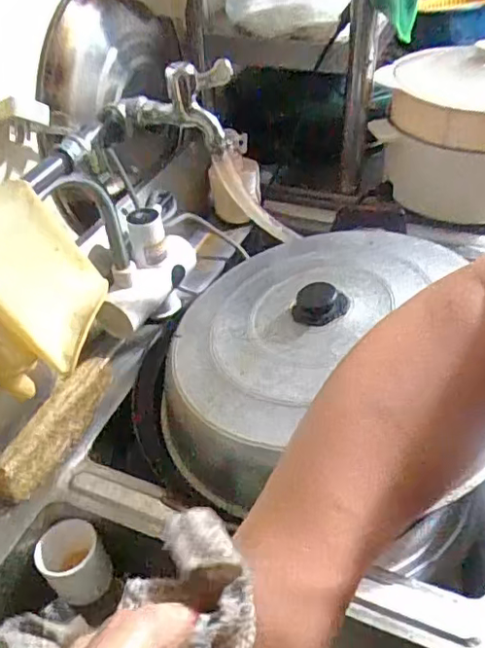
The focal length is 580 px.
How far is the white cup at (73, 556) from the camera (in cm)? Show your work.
Endpoints: (51, 526), (99, 599)
Actual size ≈ 8.7 cm
Size in pixels = √((99 - 51)² + (599 - 526)²) = 87 px
Distance = focal length × actual size / size in pixels = 580 × 8.7 / 87 = 58.0 cm
